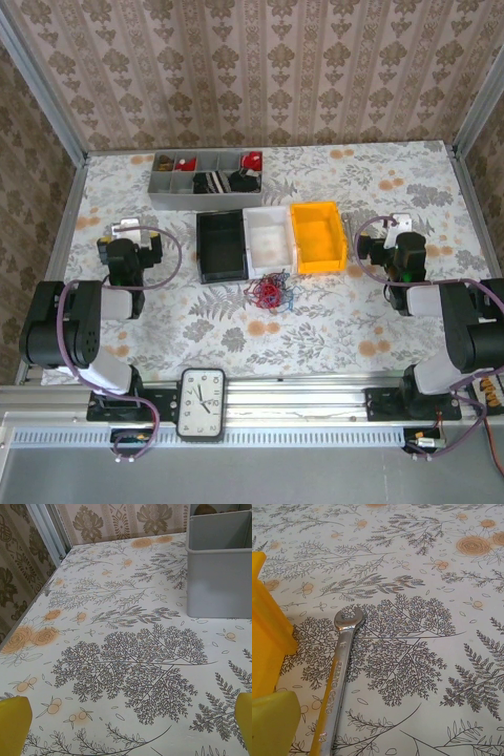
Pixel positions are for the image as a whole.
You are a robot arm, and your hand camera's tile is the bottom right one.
In the gripper's forward direction, the gap from the tips to the steel wrench at (x=336, y=672) measures 7.3 cm.
Measured sideways from the fingers, the position of the steel wrench at (x=336, y=672) is 5.9 cm left.
